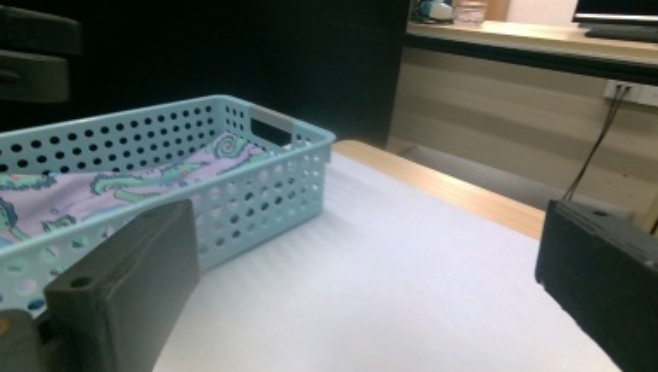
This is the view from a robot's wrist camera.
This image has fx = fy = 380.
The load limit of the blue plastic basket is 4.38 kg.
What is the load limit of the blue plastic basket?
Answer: 4.38 kg
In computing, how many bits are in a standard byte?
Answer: Eight bits
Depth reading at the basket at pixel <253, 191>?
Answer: 30.5 centimetres
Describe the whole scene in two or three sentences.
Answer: A light blue plastic basket with round holes sits on a white surface, with a purple and teal patterned cloth inside it. Dark gripper fingers show at the left and right edges of the view. In the background there is a dark panel and another wooden desk with a few items on it, including the base of what looks like a monitor.
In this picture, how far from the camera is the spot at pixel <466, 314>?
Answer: 27.4 centimetres
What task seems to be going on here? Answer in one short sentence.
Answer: The robot seems to be putting a cloth into a basket or taking it out.
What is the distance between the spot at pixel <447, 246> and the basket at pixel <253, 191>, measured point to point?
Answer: 18.2 centimetres
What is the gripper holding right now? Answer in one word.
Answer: Nothing
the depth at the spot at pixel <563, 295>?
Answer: 8.4 centimetres
